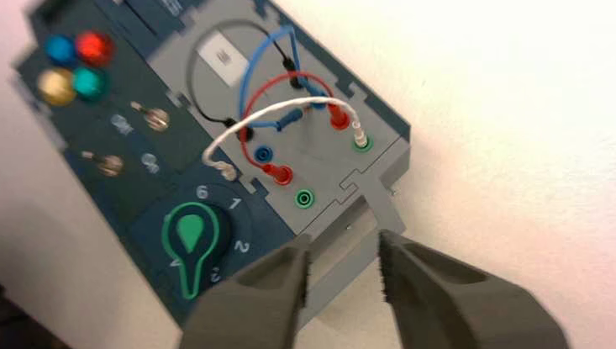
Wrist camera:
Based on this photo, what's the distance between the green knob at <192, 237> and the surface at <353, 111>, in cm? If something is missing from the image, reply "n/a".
They're about 13.9 centimeters apart.
